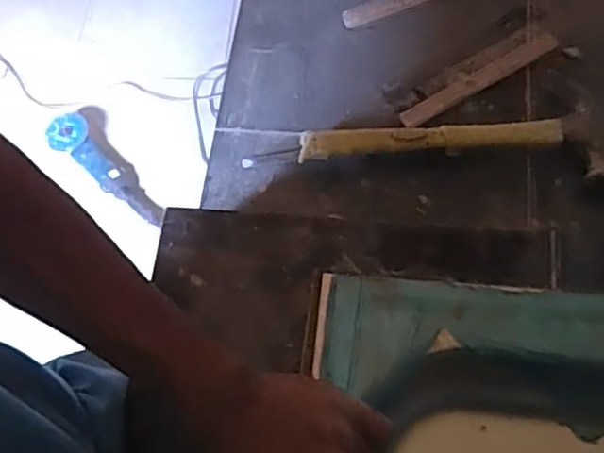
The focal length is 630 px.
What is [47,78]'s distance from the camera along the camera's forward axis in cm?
175.8

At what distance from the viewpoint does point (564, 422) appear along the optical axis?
0.51 m

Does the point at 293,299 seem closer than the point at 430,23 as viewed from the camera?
Yes

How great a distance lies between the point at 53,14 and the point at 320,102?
1.50 meters

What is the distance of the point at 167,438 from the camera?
0.45 metres

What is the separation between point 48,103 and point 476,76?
1.41 meters

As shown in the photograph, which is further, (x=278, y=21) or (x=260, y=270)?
(x=278, y=21)

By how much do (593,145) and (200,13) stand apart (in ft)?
4.44

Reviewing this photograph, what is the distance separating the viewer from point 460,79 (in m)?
0.62

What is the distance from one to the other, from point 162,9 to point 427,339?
1538 mm

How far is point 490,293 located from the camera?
45.5cm

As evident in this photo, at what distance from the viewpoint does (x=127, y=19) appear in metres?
1.77

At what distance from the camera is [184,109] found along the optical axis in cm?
165.5

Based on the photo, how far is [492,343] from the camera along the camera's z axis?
0.45m

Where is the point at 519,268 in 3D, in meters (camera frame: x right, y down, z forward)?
(0.158, 0.030, 0.459)

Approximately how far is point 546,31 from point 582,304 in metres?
0.31

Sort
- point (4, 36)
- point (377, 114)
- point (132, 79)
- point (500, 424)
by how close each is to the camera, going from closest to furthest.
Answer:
point (500, 424) < point (377, 114) < point (132, 79) < point (4, 36)

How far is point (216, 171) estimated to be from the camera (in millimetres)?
614

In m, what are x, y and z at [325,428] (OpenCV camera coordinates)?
(0.014, 0.124, 0.388)

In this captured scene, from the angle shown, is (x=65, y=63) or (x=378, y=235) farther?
(x=65, y=63)

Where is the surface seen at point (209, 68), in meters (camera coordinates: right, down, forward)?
(-0.242, -0.411, 1.648)

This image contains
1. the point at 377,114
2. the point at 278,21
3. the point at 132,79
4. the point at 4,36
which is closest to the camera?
the point at 377,114

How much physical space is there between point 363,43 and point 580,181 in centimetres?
25.2
